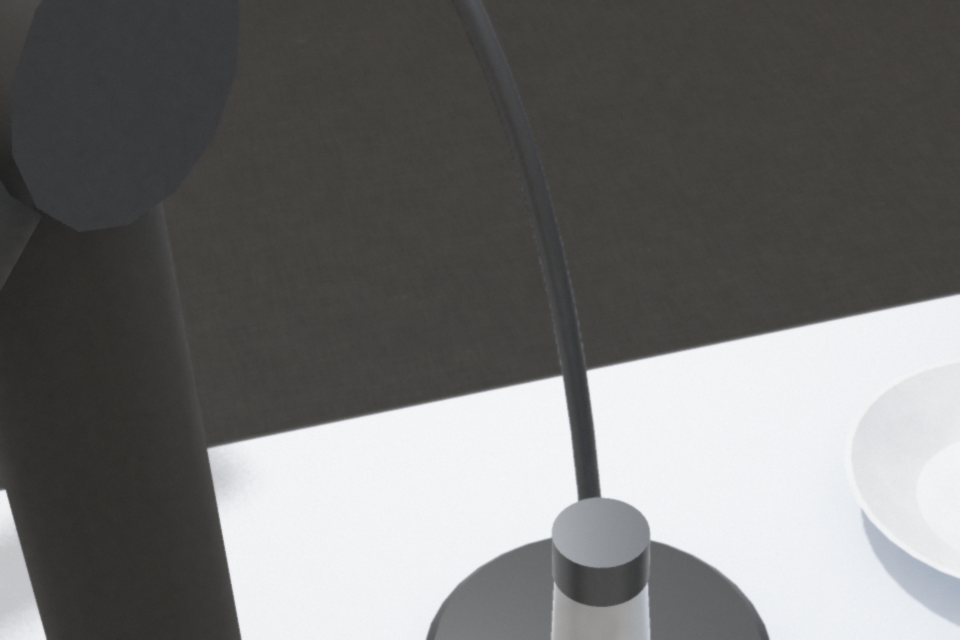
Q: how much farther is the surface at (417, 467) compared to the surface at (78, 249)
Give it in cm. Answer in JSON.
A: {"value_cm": 55.0}
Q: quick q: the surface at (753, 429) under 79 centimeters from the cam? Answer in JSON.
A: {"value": false}
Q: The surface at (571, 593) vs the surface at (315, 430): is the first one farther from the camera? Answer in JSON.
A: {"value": false}
